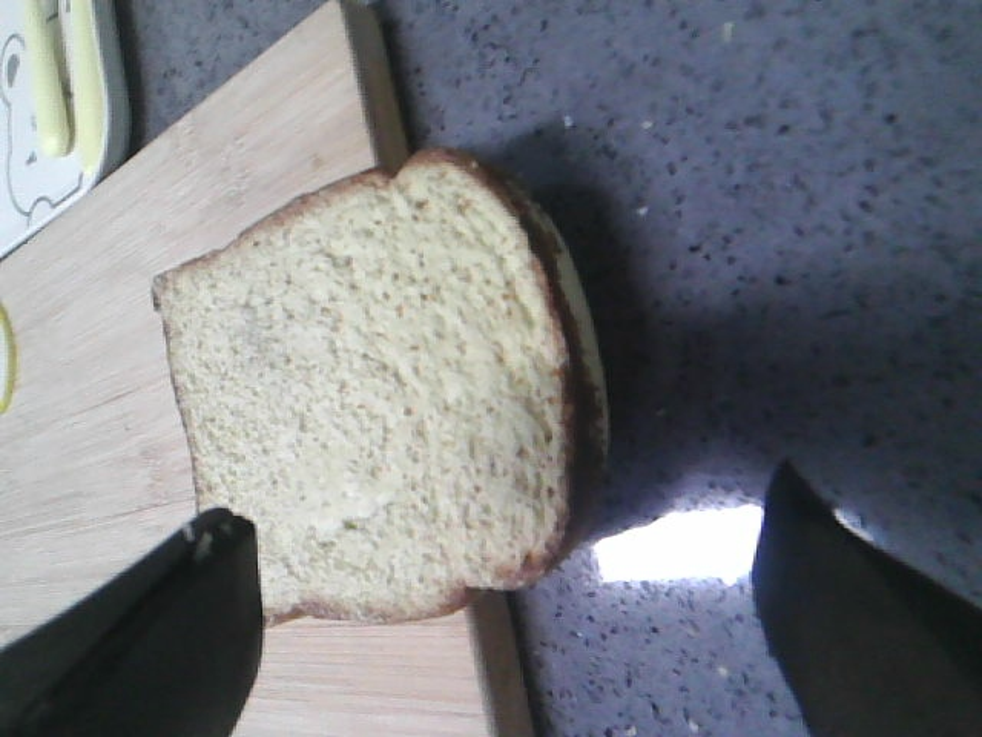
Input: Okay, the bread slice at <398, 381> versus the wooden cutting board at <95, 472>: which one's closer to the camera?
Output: bread slice
